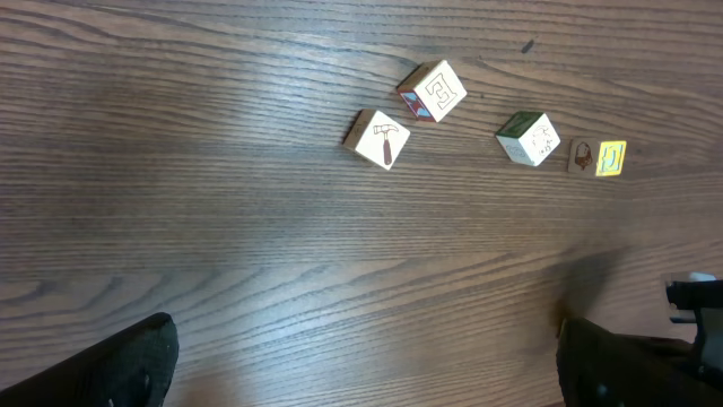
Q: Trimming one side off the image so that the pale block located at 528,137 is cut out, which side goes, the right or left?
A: Right.
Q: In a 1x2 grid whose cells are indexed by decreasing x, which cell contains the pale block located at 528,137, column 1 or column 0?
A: Column 0.
